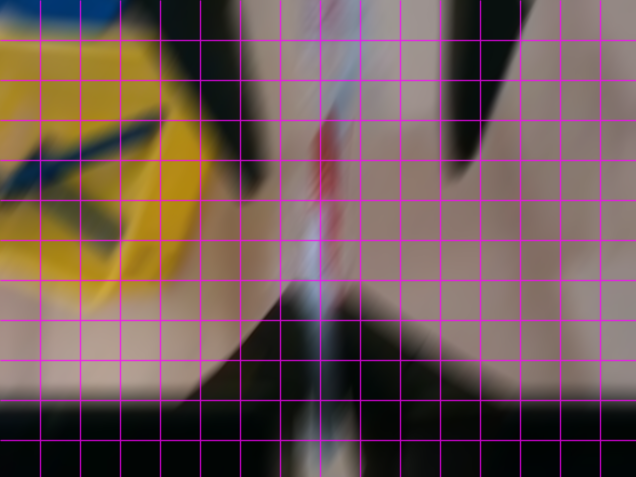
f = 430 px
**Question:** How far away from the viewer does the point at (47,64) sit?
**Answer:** approx. 0.216 m

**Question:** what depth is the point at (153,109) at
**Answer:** approx. 0.229 m

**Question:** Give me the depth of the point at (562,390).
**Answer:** approx. 0.167 m

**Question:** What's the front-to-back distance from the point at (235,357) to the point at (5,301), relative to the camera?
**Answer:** approx. 0.159 m

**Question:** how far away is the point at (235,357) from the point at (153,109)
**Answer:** approx. 0.197 m

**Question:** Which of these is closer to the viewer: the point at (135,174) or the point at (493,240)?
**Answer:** the point at (493,240)

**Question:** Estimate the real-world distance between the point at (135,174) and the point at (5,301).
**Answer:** approx. 0.107 m

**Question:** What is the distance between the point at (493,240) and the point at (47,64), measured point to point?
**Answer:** approx. 0.238 m

